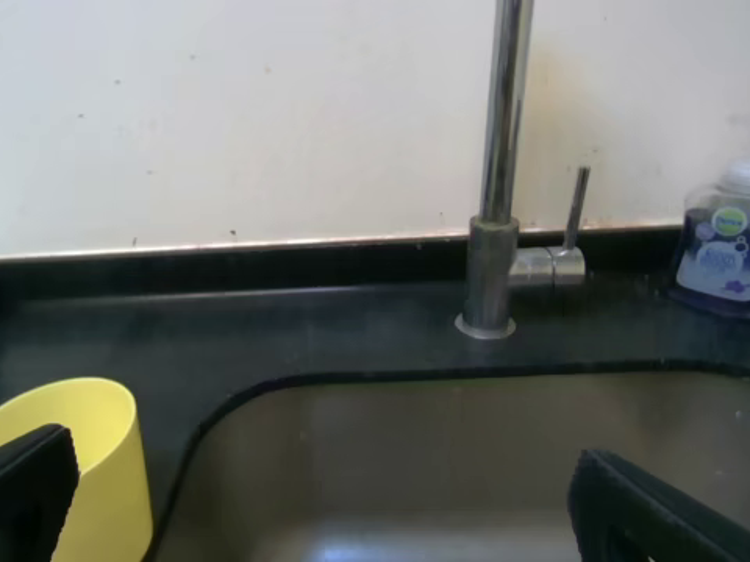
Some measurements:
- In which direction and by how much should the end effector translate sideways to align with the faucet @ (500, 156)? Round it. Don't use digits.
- ten centimetres right
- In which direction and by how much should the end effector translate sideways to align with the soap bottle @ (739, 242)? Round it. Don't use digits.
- twenty-eight centimetres right
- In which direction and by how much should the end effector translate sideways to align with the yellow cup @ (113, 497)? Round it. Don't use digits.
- ten centimetres left
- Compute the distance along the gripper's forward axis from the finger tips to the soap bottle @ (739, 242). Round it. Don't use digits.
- twenty-seven centimetres
